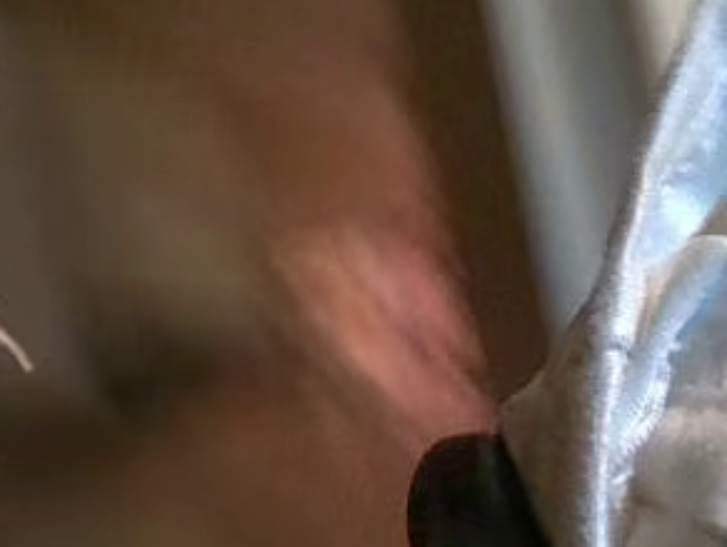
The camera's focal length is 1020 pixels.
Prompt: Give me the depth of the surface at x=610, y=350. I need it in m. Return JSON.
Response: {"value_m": 0.070}

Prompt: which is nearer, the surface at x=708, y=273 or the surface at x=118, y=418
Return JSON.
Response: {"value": "surface at x=708, y=273"}

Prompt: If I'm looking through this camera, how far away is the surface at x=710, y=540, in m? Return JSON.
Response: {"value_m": 0.063}

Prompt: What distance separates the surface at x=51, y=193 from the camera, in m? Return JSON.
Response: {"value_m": 0.878}

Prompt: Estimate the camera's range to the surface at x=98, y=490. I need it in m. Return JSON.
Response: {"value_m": 0.832}

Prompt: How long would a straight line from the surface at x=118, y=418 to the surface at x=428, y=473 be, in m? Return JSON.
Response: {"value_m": 0.805}

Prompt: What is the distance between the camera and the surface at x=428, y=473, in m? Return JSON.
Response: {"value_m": 0.076}

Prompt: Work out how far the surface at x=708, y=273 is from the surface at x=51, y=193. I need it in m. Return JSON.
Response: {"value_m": 0.851}

